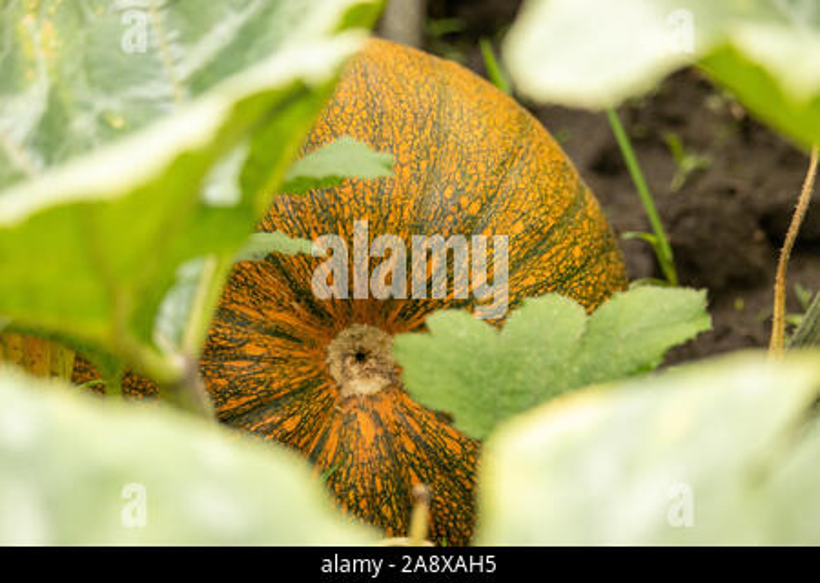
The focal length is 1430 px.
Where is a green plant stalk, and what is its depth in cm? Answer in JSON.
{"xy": [645, 199], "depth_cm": 93.7}
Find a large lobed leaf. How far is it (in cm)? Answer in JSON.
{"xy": [540, 350], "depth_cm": 58.6}
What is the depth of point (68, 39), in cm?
59.2
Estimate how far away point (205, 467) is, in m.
0.456
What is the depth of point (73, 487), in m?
0.457
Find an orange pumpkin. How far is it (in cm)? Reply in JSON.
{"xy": [347, 339], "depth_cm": 78.1}
